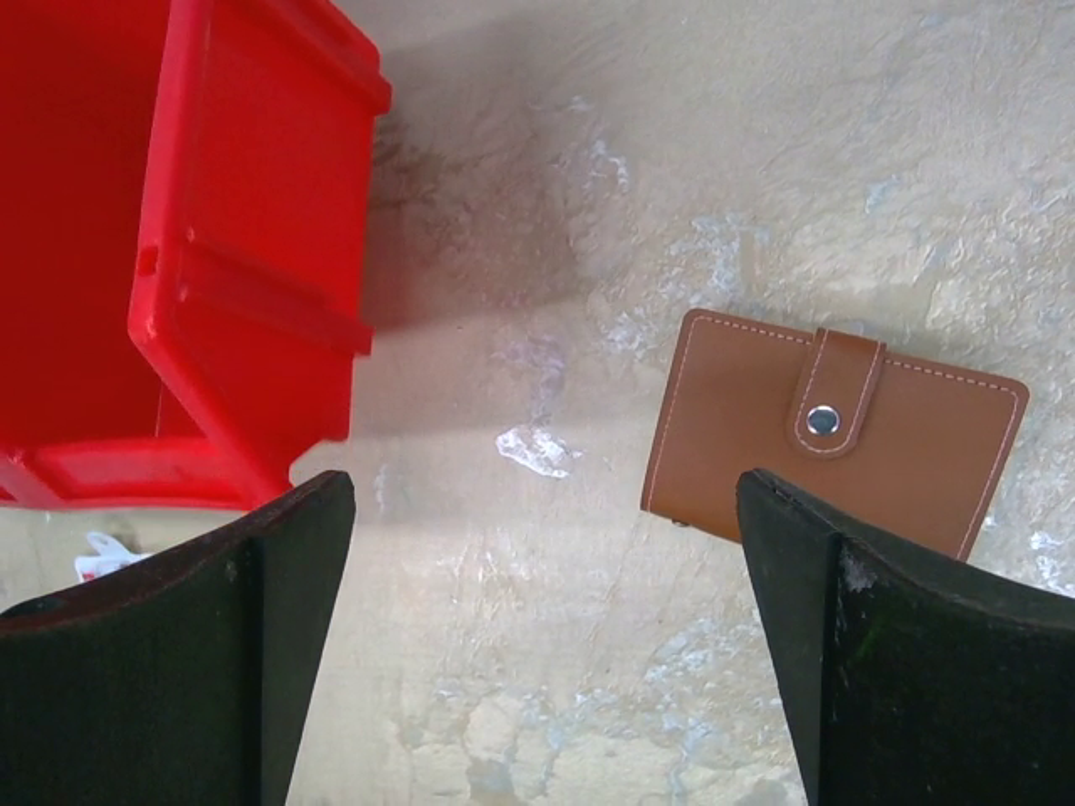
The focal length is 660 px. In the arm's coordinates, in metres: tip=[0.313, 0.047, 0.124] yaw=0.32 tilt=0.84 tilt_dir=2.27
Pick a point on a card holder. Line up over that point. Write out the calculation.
Card holder: at (901, 440)
Where the gripper would land: (648, 424)
Error right in the picture ≈ 0.081 m
Error up in the picture ≈ -0.001 m
Picture right, in the arm's axes = (cos(yaw), sin(yaw)) = (cos(0.32), sin(0.32)) = (0.949, 0.315)
Picture up, in the arm's axes = (-sin(yaw), cos(yaw)) = (-0.315, 0.949)
Move = error right × picture right + error up × picture up = 0.081 × (0.949, 0.315) + (-0.001) × (-0.315, 0.949) = (0.077, 0.025) m
Goal = tip + move = (0.313, 0.047) + (0.077, 0.025) = (0.390, 0.072) m
Length of the move = √(0.077² + 0.025²) = 0.081 m
Lined up to begin with (within 0.02 m)? 0.081 ≥ 0.02, so no
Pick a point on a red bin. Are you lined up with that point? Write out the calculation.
Red bin: at (188, 138)
Where the gripper would land: (648, 424)
Error right in the picture ≈ -0.082 m
Error up in the picture ≈ 0.080 m
Picture right, in the arm's axes = (cos(yaw), sin(yaw)) = (cos(0.32), sin(0.32)) = (0.949, 0.315)
Picture up, in the arm's axes = (-sin(yaw), cos(yaw)) = (-0.315, 0.949)
Move = error right × picture right + error up × picture up = -0.082 × (0.949, 0.315) + 0.080 × (-0.315, 0.949) = (-0.103, 0.050) m
Goal = tip + move = (0.313, 0.047) + (-0.103, 0.050) = (0.210, 0.097) m
Length of the move = √((-0.103)² + 0.050²) = 0.114 m
Lined up (within 0.02 m)? 0.114 ≥ 0.02, so no
